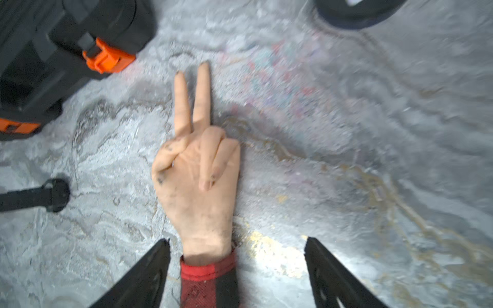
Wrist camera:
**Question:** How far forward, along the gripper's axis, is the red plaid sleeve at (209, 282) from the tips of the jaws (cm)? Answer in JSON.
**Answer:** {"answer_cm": 2.4}

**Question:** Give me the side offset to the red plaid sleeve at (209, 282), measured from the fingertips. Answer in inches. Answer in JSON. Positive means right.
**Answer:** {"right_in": -1.0}

